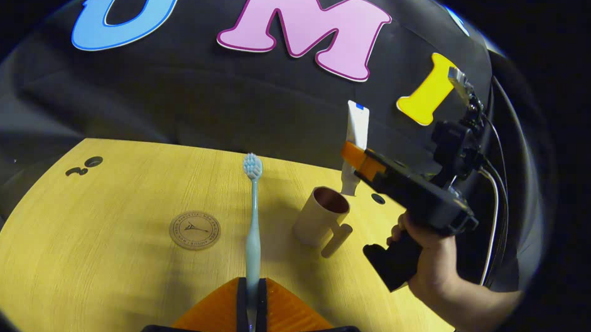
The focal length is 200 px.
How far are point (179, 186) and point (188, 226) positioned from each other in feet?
0.407

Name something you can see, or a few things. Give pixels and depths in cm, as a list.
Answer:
- cup (319,215): 31.7 cm
- desktop (104,239): 18.8 cm

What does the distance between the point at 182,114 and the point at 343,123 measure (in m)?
0.429

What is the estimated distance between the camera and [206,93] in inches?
15.90

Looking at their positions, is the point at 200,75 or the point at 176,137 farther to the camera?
the point at 176,137

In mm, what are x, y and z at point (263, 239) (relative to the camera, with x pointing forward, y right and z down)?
(329, -53, 146)

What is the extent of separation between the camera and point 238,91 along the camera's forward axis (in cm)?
42.4

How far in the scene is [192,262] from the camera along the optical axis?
236mm

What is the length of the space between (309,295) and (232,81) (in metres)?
0.496

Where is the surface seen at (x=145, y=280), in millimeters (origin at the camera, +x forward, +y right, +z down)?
(172, -198, 173)

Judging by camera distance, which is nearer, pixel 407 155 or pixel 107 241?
pixel 107 241

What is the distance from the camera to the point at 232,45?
1.101 feet

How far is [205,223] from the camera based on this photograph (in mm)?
313

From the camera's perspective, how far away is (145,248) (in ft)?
0.713

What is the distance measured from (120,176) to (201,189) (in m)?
0.203

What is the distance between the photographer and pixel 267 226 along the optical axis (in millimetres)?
360

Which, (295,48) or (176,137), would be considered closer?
(295,48)

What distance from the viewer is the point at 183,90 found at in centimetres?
38.1
